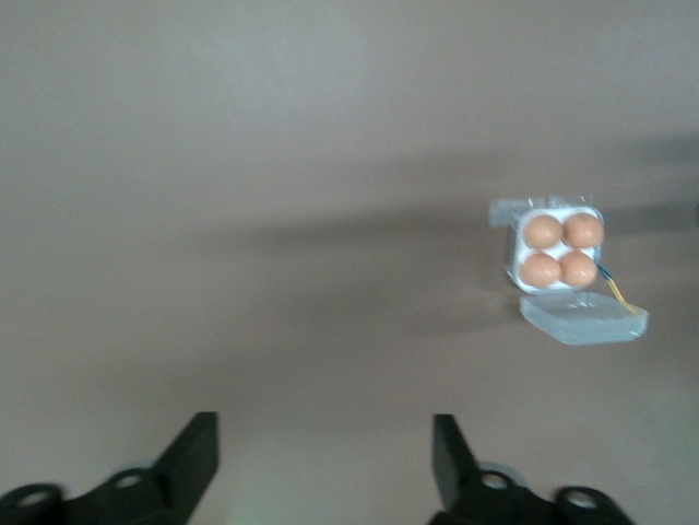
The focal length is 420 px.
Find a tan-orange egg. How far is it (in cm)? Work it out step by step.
Location: (540, 270)
Edge pixels: (519, 270), (559, 270)
Size in the image = 559 - 519 = 40 px
Real size: about 4.4 cm
Distance = focal length * real size / size in the image = 420 * 4.4 / 40 = 46.2 cm
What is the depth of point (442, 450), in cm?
13.5
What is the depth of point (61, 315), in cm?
48.3
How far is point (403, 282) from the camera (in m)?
0.518
